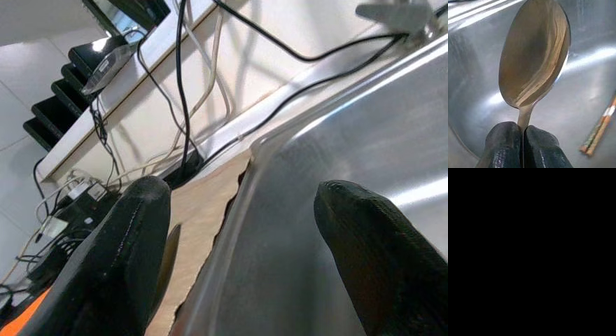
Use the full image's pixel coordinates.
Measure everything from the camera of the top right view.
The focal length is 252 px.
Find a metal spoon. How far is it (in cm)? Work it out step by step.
Position in the image: (536, 53)
Opposite edges: (510, 105), (556, 2)
Size in pixels = √((556 - 510)² + (105 - 2)²) = 113 px
Actual size ≈ 5.5 cm
Distance = focal length · actual size / size in pixels = 252 · 5.5 / 113 = 12.3 cm
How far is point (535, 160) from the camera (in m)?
0.074
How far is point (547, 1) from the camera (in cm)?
12.6
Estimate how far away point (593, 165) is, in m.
0.367
